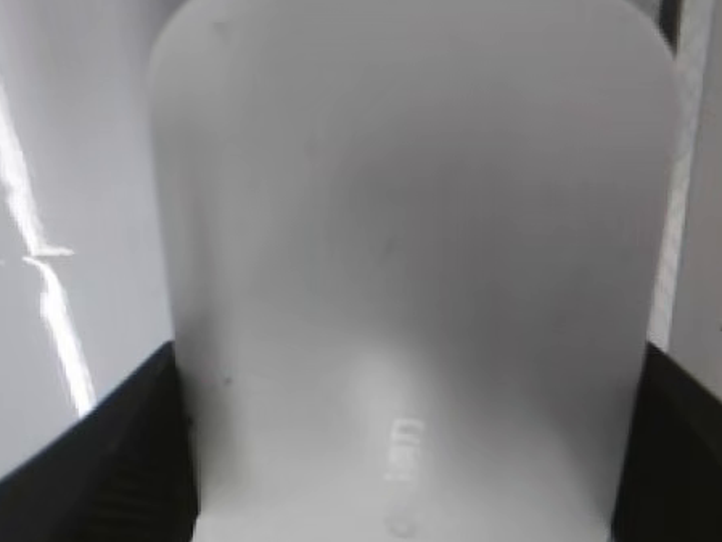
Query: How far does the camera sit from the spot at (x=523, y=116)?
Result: About 0.088 metres
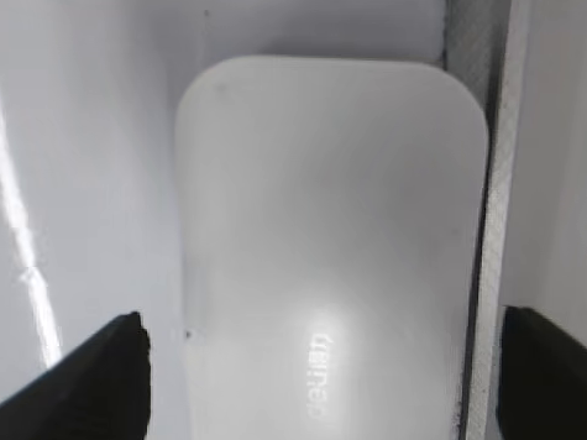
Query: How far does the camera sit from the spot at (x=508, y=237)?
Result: About 0.173 metres
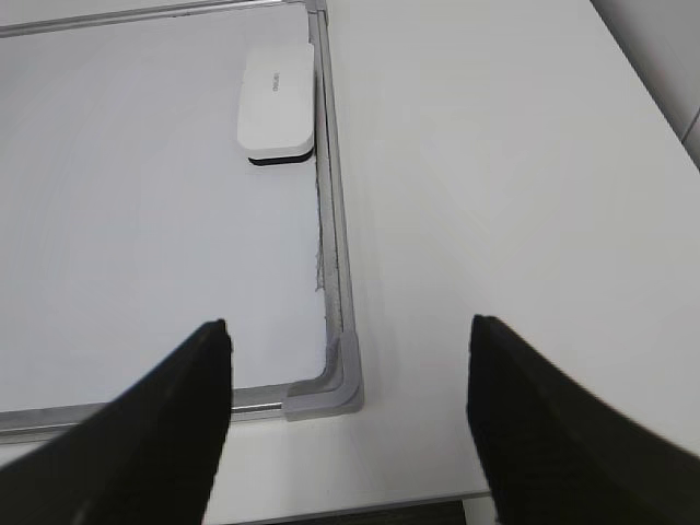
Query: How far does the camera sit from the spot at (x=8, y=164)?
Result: About 0.459 metres
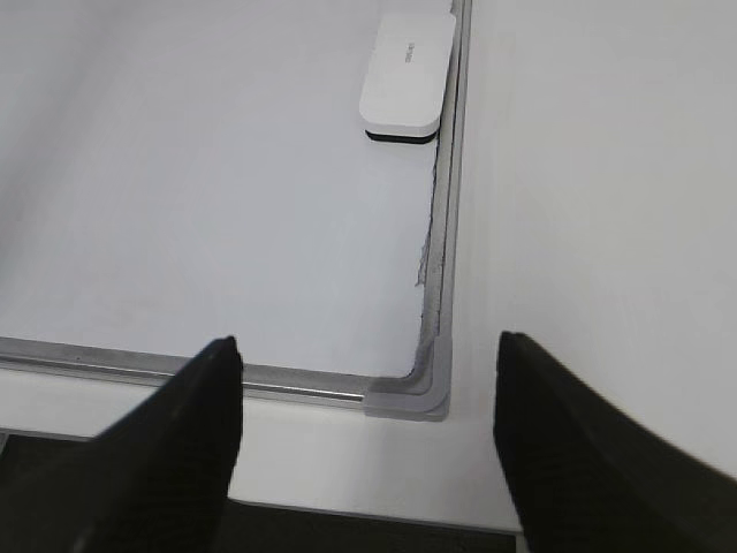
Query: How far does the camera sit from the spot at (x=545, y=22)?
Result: About 0.502 metres
